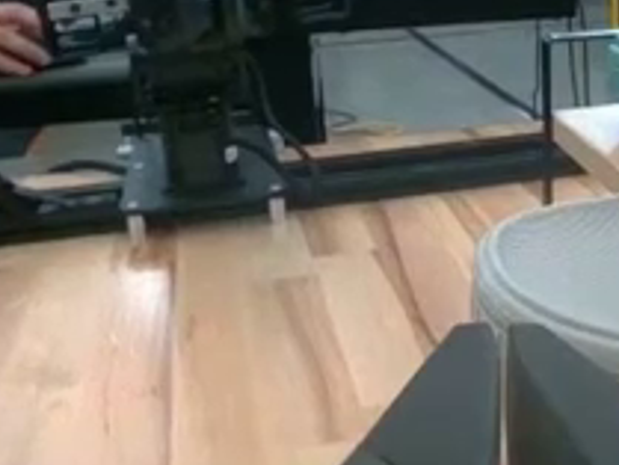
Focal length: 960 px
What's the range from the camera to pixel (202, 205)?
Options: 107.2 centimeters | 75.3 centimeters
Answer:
75.3 centimeters
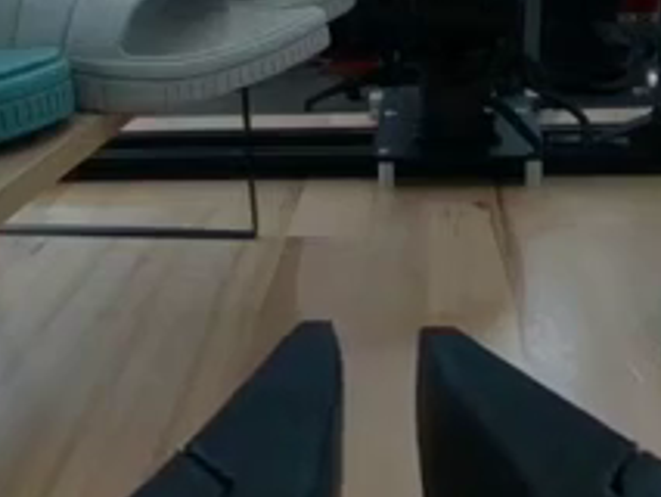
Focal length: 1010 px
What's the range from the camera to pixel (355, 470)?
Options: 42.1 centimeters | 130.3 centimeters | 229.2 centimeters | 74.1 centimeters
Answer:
42.1 centimeters
